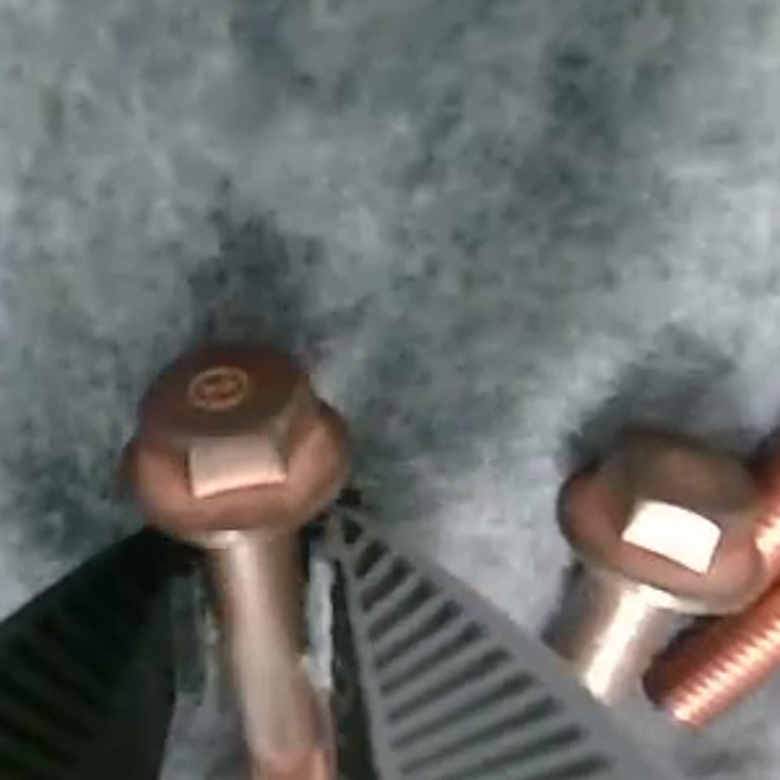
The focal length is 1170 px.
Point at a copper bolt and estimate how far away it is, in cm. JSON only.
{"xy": [659, 518], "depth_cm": 11.2}
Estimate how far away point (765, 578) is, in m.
0.12
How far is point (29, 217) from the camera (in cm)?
9.7
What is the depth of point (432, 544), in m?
0.12
